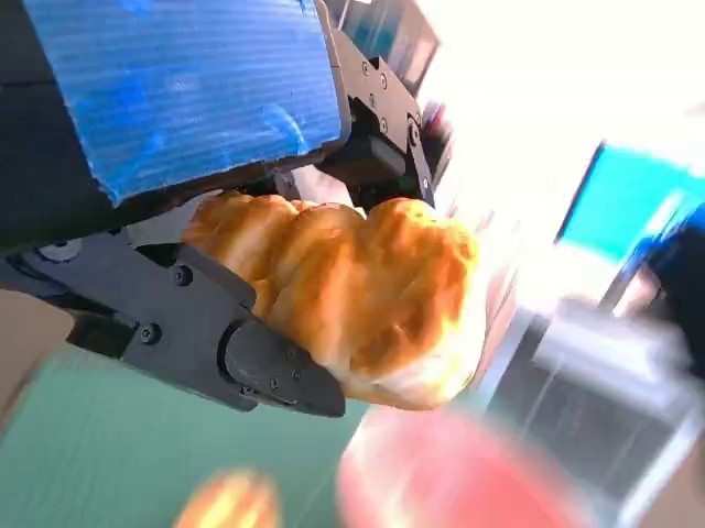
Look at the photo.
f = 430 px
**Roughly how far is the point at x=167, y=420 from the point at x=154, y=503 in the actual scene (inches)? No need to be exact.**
4 in

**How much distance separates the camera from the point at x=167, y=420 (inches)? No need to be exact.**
18 in

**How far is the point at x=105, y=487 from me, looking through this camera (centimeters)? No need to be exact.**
37 cm

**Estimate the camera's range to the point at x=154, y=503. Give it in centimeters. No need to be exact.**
37 cm

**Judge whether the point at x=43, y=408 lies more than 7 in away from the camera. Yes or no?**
yes

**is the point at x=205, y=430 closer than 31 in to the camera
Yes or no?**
yes

